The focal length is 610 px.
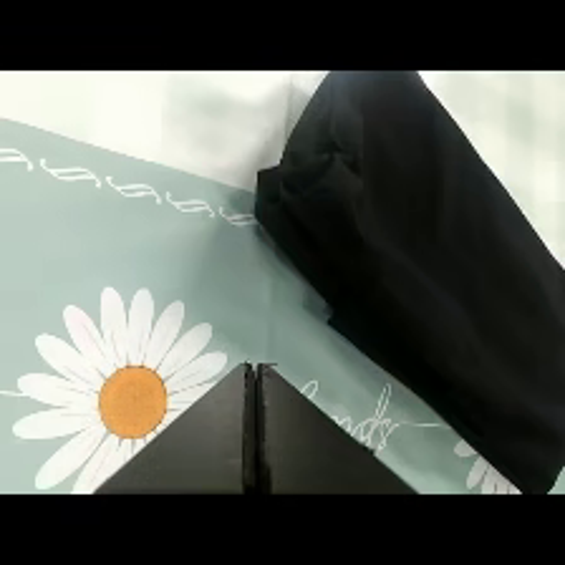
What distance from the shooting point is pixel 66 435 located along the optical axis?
0.299 meters

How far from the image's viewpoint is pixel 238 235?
36.7cm

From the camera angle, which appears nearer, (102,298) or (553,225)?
(102,298)

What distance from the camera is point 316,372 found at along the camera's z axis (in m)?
0.389

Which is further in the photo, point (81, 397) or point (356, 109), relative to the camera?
point (356, 109)

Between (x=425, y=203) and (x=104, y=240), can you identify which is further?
(x=425, y=203)

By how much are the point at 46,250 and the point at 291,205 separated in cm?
15.0

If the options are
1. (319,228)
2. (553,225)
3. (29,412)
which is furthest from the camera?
(553,225)

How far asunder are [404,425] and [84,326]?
0.778ft

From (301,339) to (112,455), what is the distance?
137 millimetres

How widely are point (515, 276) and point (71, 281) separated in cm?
32.0

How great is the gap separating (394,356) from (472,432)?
9.5cm

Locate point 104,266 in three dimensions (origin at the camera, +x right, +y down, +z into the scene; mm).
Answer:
(-83, -14, 319)

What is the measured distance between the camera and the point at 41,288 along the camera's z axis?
30.0cm

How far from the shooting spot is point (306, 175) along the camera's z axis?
38.1 centimetres

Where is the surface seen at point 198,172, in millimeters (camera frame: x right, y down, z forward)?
(-38, -70, 356)

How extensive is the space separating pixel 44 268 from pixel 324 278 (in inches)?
6.86

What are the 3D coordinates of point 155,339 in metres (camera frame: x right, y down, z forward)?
(-0.059, 0.026, 0.330)

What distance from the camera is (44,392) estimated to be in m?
0.295

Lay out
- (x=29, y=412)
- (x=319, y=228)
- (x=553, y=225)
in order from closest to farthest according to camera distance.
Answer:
(x=29, y=412) < (x=319, y=228) < (x=553, y=225)

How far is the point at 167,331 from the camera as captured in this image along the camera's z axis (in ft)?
1.099

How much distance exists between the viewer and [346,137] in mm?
398

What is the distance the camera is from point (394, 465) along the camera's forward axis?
1.376 feet
